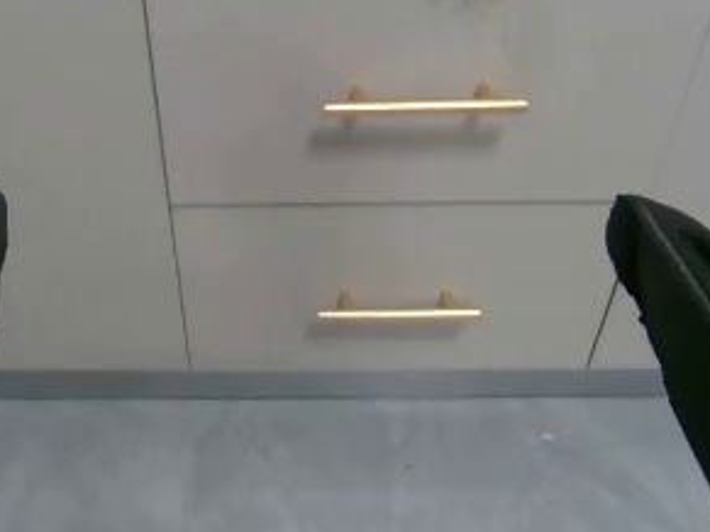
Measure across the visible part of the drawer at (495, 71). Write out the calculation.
True size ≈ 42.9 cm
Edges: (156, 76), (690, 69)
Apparent size = sqrt((690 - 156)^2 + (76 - 69)^2) = 534 px
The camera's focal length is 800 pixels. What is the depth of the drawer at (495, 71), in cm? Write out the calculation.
Distance from the camera = focal length * true size / apparent size = 800 * 42.9 / 534 = 64.3 cm
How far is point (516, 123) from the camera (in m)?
0.672
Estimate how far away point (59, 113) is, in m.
0.661
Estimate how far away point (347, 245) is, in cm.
76.2
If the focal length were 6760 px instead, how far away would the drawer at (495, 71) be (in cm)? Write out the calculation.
Distance from the camera = focal length * true size / apparent size = 6760 * 42.9 / 534 = 543.1 cm
